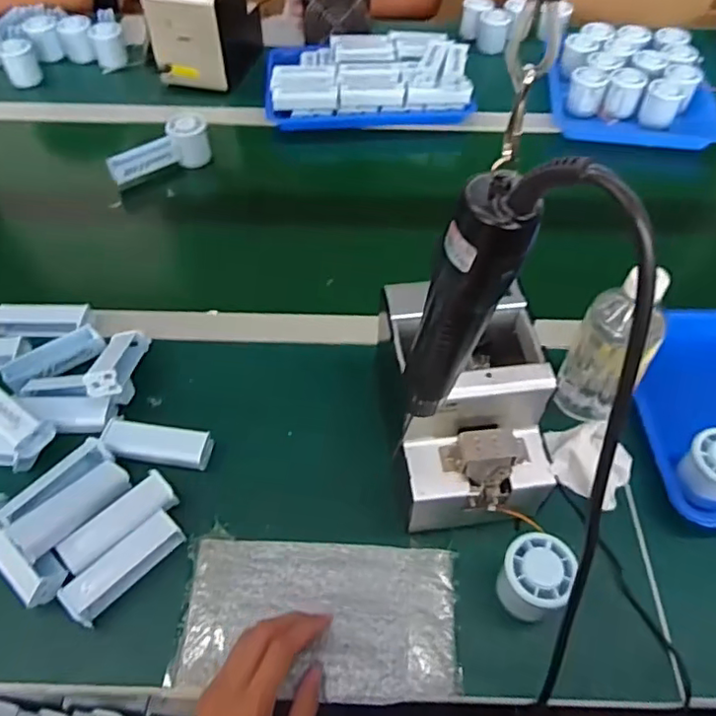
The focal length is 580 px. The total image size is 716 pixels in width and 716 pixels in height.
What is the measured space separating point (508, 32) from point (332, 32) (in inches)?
13.03

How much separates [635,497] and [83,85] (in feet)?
3.819

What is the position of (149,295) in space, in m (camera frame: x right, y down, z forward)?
(-0.796, -0.239, 2.223)

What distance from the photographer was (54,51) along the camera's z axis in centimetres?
104.5

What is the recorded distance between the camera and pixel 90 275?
2047 mm

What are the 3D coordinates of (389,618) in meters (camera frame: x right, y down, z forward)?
(0.026, 0.221, 0.494)

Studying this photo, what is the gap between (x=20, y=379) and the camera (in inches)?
24.76

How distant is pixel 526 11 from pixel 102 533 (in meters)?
1.124

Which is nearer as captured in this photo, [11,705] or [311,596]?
[311,596]

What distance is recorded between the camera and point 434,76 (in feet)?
2.960

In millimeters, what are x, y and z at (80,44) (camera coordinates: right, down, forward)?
(-501, -566, 1047)

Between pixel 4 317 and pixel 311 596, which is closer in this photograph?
pixel 311 596

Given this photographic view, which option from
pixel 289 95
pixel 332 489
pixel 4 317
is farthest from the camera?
pixel 289 95

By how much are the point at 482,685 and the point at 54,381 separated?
52.0cm

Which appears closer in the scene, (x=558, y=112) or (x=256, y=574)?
(x=256, y=574)

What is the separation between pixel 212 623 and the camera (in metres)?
0.492

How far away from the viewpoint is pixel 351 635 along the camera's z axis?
48.2cm

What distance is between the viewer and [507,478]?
0.483 metres

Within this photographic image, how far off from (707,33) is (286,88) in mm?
853

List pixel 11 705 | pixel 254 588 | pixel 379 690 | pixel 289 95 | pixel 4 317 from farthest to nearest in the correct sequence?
1. pixel 289 95
2. pixel 11 705
3. pixel 4 317
4. pixel 254 588
5. pixel 379 690

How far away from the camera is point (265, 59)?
101.8 centimetres

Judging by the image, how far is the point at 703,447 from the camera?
520 mm

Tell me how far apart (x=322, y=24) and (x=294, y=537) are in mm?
907
